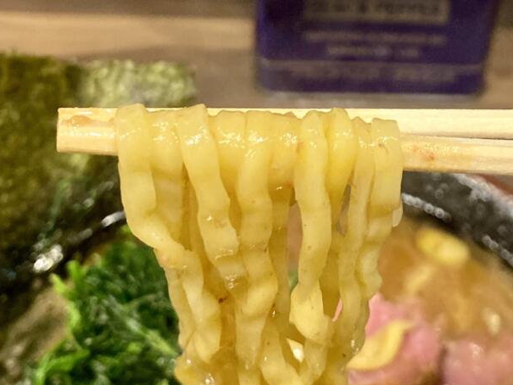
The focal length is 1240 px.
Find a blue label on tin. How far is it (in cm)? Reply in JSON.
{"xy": [374, 20], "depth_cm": 49.3}
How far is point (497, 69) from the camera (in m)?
0.55
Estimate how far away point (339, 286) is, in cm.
31.9
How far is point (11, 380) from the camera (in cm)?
41.3
